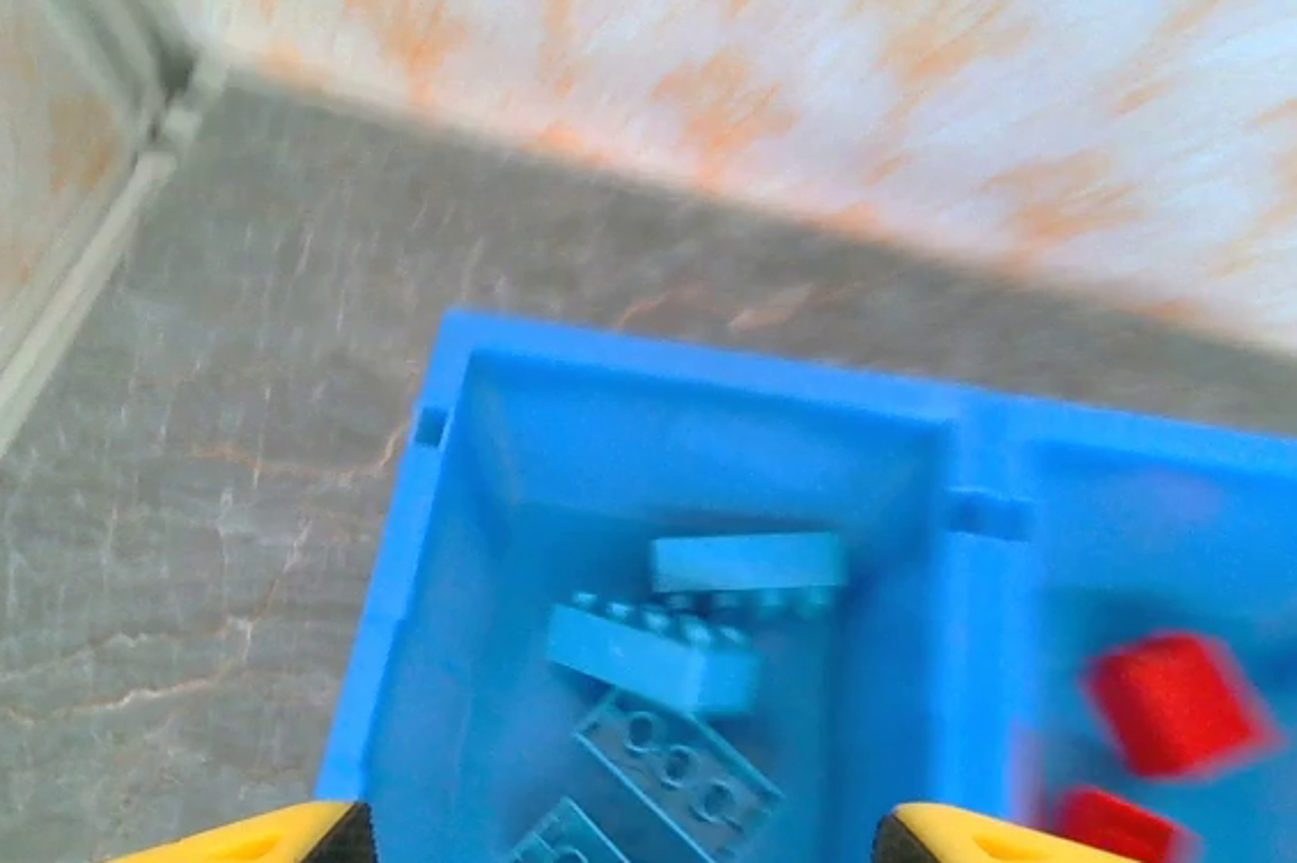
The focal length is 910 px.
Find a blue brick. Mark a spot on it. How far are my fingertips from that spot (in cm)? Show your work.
Where the fingertips would meet: at (624, 846), depth ~ 9.4 cm
Blue brick: at (678, 659), depth ~ 28.8 cm
Ahead = object depth - fingertip depth = 28.8 - 9.4 = 19.4 cm
Right of the fingertips ~ 2.0 cm
Down from the fingertips ~ 1.2 cm
Distance = sqrt(ahead**2 + right**2 + down**2) = sqrt(19.4**2 + 2.0**2 + 1.2**2) = 19.5 cm
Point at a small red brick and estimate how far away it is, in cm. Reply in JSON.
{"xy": [1171, 694], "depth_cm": 29.3}
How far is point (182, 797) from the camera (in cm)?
31.3
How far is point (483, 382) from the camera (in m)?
0.259
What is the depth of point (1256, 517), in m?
0.257
